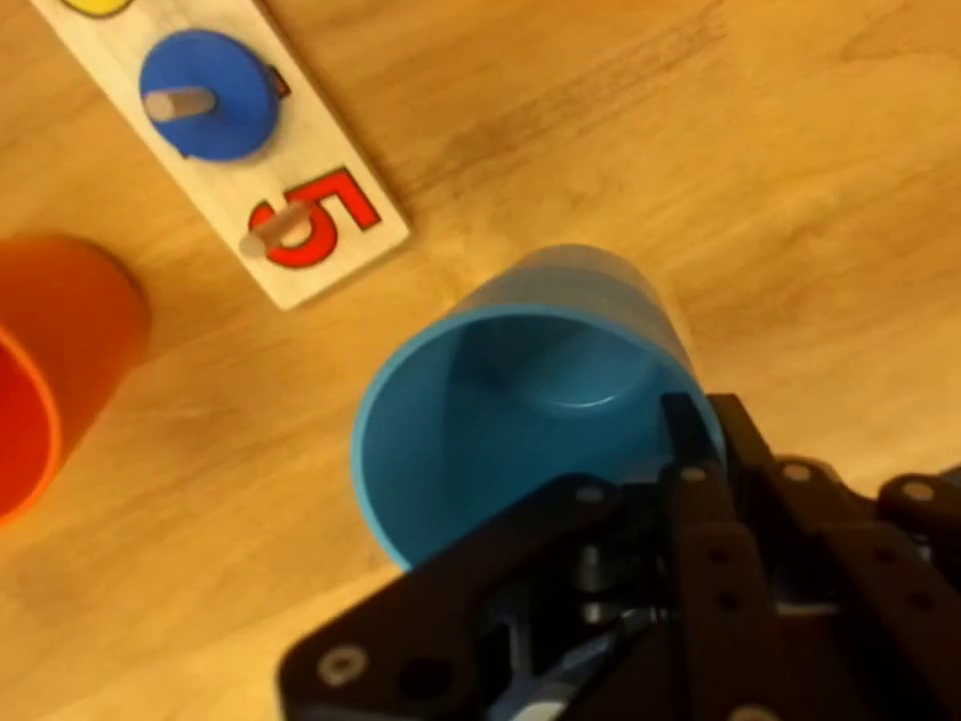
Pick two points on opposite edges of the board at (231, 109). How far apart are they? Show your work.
True size ≈ 5.5 cm
Endpoints: (163, 165), (296, 58)
Size in pixels = √((296 − 163)² + (165 − 58)²) = 171 px
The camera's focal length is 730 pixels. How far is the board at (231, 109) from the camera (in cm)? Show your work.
Depth = focal length × true size ÷ size in pixels = 730 × 5.5 ÷ 171 = 23.5 cm
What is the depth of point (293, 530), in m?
0.307
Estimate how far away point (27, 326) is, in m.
0.193
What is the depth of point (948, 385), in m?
0.314
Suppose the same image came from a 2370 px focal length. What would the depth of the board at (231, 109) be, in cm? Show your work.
Depth = focal length × true size ÷ size in pixels = 2370 × 5.5 ÷ 171 = 76.2 cm
